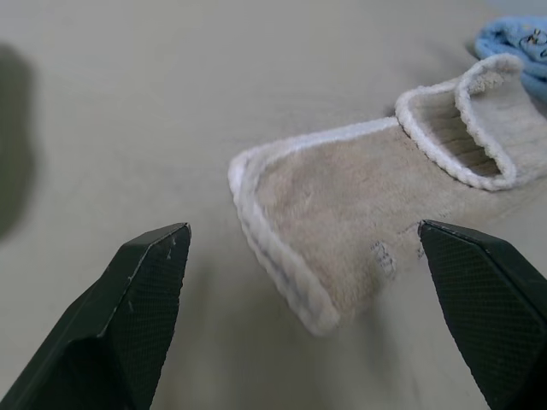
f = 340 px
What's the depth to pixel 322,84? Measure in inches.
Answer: 11.1 inches
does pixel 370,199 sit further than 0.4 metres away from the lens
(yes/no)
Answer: No
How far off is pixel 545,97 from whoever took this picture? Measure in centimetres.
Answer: 38.4 centimetres
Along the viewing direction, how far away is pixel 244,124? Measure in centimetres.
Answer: 22.1 centimetres
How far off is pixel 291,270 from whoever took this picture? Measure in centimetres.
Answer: 14.4 centimetres
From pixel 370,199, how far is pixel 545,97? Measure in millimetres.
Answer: 346 millimetres
